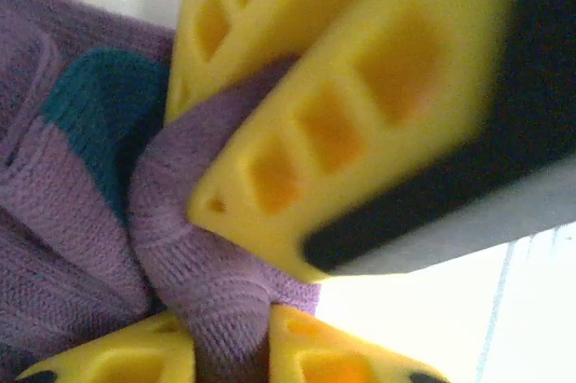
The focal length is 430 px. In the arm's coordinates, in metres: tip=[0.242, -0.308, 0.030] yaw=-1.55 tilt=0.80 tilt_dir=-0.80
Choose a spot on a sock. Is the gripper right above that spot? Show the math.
Sock: at (215, 281)
Going straight down, the gripper lands at: (199, 316)
Error right in the image ≈ -0.015 m (measured in the arm's xy plane; from this camera angle, the point appears right of the landing spot)
Error up in the image ≈ 0.015 m
Image right, in the arm's axes = (cos(yaw), sin(yaw)) = (cos(-1.55), sin(-1.55)) = (0.021, -1.000)
Image up, in the arm's axes = (-sin(yaw), cos(yaw)) = (1.000, 0.021)
Move = error right * image right + error up * image up = -0.015 * (0.021, -1.000) + 0.015 * (1.000, 0.021) = (0.015, 0.015) m
New position = tip + move = (0.242, -0.308) + (0.015, 0.015) = (0.257, -0.293) m
Length of the move = sqrt(0.015^2 + 0.015^2) = 0.021 m
Lined up (within 0.02 m)? 0.021 >= 0.02, so no
